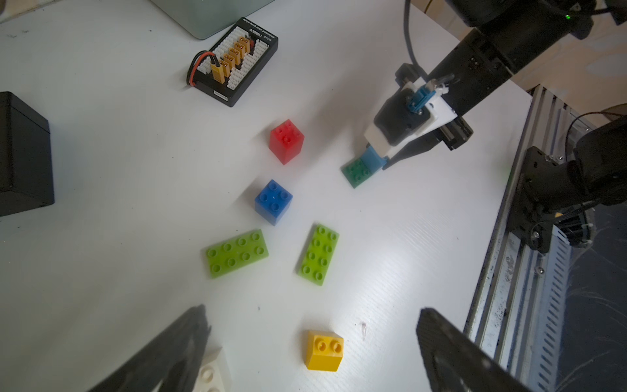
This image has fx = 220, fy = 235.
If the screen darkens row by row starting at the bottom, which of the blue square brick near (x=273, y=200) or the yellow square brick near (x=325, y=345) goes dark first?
The yellow square brick.

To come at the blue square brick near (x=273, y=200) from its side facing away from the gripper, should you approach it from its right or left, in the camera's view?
Left.

